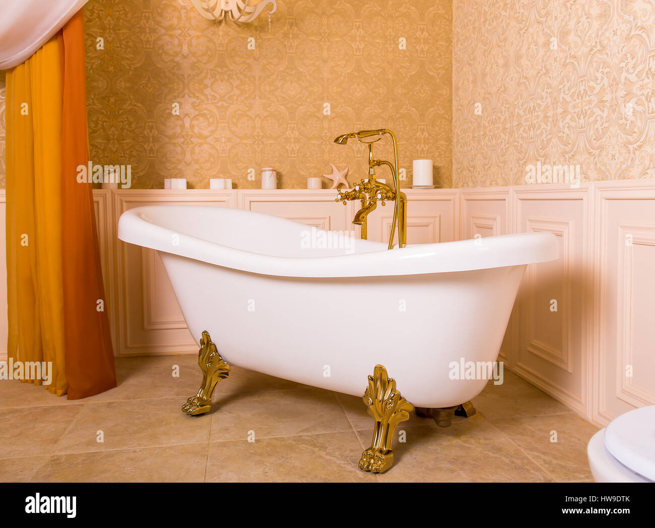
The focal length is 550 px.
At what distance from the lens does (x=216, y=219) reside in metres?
2.33

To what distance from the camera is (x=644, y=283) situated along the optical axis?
1.58 metres

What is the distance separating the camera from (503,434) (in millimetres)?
1720

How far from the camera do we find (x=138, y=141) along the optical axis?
2.66 metres

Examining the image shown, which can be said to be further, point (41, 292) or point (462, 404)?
point (41, 292)

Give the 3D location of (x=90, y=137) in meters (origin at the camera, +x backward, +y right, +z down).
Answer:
(-2.62, -1.13, -0.61)

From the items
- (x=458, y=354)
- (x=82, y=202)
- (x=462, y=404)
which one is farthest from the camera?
(x=82, y=202)

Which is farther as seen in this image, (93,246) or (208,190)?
(208,190)

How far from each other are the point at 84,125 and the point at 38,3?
44 cm

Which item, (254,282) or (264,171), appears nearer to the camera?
(254,282)

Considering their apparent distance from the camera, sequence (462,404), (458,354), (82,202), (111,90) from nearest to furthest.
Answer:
(458,354) → (462,404) → (82,202) → (111,90)

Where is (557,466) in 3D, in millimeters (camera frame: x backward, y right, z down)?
(-1487, 623, 551)

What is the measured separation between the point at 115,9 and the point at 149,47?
0.23 meters

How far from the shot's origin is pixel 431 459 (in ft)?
5.07

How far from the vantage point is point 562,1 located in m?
1.91

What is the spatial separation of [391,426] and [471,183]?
1.58 meters

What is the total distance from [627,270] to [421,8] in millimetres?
1829

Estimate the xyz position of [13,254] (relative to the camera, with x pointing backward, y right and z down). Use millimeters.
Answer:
(-2287, -1311, -39)

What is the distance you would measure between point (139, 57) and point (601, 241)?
2.19 m

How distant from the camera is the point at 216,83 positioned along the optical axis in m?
2.70

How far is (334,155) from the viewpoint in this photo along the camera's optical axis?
2.82 meters

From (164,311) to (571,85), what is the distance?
2.02 m

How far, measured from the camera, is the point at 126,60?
2.62 metres
